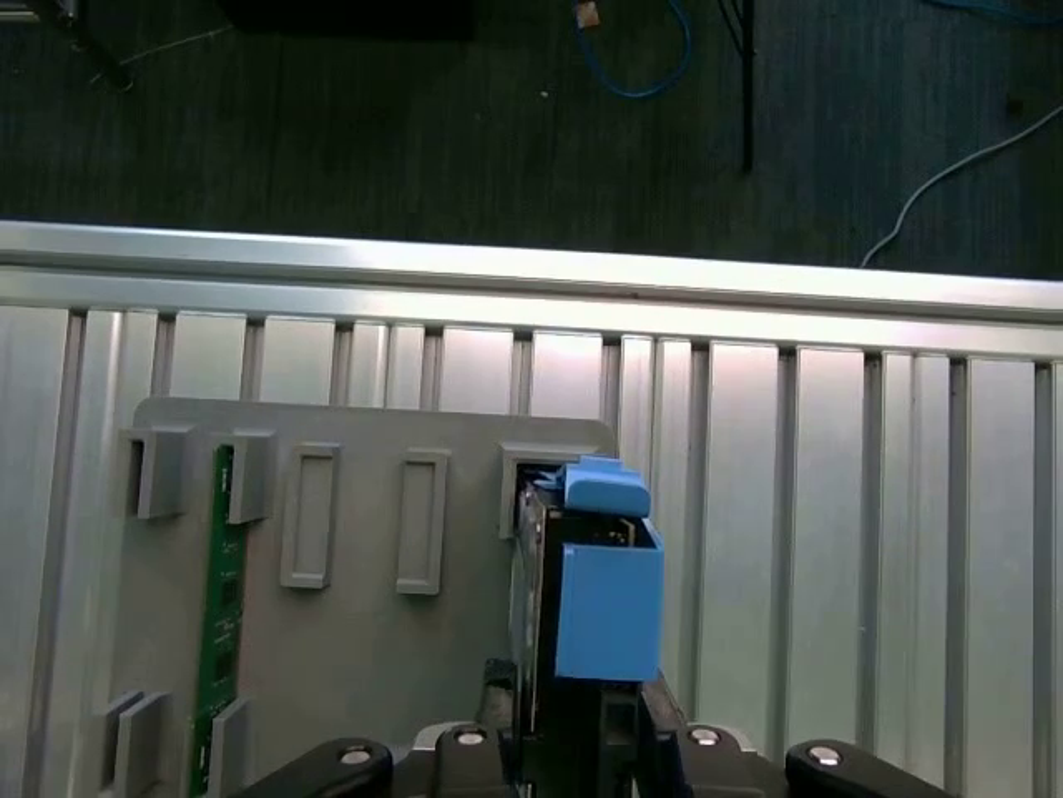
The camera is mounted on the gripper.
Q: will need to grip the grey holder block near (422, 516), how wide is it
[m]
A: approximately 0.018m
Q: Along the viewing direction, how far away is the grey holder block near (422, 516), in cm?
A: approximately 27.0cm
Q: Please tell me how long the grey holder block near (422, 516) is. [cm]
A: approximately 5.9cm
